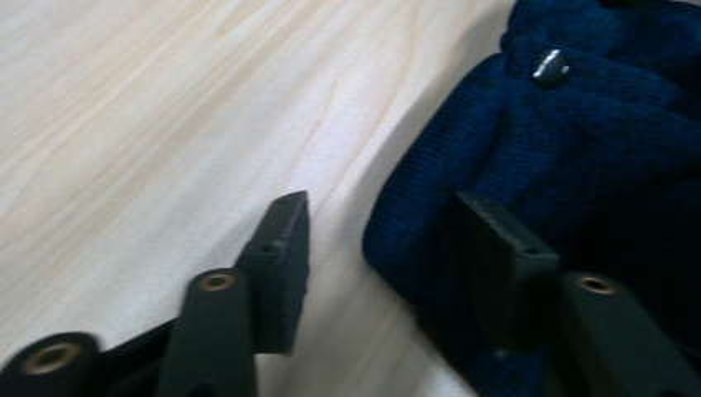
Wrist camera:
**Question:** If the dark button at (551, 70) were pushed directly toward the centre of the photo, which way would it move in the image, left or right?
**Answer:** Left

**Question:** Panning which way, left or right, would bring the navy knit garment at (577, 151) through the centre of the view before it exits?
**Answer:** Right

